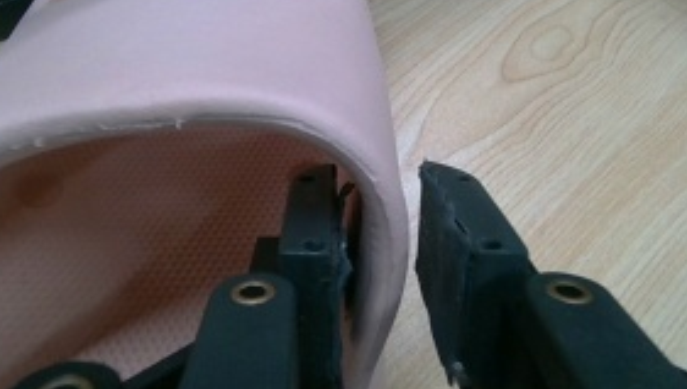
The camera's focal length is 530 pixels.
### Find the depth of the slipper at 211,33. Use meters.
0.070 m

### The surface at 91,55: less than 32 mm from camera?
nope

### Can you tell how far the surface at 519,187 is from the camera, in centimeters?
17.1 cm

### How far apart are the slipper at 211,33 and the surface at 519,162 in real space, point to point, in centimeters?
13.0 cm

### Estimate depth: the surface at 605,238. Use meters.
0.165 m

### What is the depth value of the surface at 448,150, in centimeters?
17.4 cm

